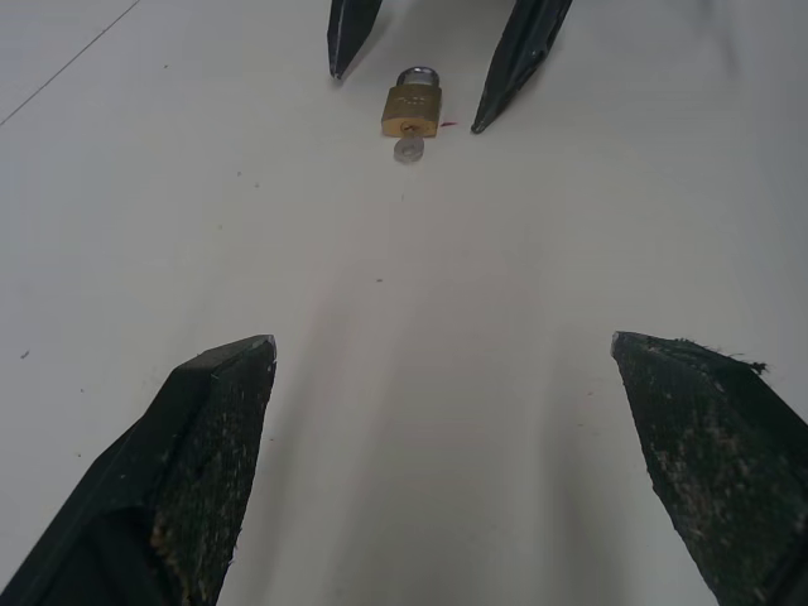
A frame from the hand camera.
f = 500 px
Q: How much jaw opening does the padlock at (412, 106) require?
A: about 0.023 meters
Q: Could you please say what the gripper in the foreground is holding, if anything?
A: Nothing; it's open and empty.
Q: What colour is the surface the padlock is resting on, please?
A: White or light grey.
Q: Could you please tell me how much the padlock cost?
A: I can't tell the padlock's price from this photo.
